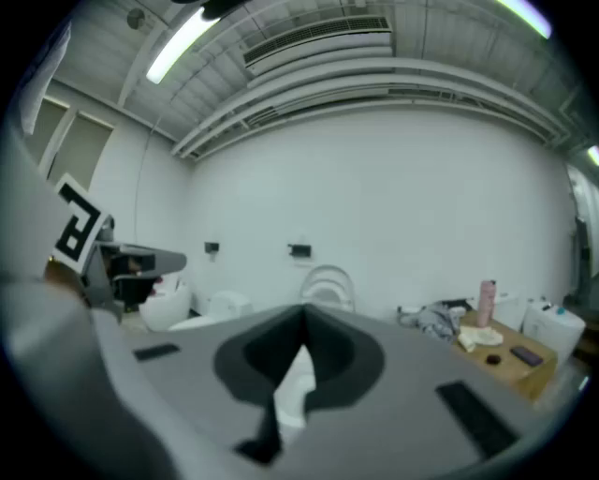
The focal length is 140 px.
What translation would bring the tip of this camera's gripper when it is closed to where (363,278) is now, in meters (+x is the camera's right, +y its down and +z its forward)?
(0.447, 0.254, 0.847)

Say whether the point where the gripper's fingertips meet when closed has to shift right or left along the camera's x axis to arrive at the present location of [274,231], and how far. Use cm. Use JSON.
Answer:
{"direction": "left", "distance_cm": 25.2}

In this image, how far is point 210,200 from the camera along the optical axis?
1.76 metres

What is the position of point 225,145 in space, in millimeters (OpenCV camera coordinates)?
(-1238, -1444, 1848)

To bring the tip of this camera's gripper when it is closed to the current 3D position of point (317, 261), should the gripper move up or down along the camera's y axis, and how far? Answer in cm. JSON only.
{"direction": "down", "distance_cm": 14.1}

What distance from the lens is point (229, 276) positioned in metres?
1.43

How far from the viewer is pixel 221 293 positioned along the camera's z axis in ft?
3.54

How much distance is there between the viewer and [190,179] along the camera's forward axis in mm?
2156

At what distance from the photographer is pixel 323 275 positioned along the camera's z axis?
89.1cm

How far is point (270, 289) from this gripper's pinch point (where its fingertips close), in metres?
1.23

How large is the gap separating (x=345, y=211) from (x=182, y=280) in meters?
2.03

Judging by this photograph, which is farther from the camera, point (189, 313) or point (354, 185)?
point (189, 313)

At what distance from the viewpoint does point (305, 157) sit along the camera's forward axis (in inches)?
49.33

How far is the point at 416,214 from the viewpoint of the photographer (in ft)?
2.82

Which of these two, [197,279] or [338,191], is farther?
[197,279]

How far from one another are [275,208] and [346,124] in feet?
3.60

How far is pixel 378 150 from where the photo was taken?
100.5cm

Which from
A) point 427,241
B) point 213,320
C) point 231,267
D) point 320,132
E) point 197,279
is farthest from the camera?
point 197,279

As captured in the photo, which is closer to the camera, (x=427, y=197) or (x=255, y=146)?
(x=427, y=197)

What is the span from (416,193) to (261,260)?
4.672ft

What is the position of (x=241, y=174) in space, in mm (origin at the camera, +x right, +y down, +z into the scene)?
(-757, -754, 1561)

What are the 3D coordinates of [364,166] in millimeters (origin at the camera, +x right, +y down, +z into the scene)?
(508, -579, 1039)

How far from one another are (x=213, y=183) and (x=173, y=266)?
7.098ft

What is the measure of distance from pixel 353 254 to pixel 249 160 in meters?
1.57

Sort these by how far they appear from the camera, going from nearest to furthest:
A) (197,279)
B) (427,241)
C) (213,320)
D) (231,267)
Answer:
(427,241), (213,320), (231,267), (197,279)

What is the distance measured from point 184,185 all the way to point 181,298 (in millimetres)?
2006

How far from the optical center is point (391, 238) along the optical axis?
0.91 metres
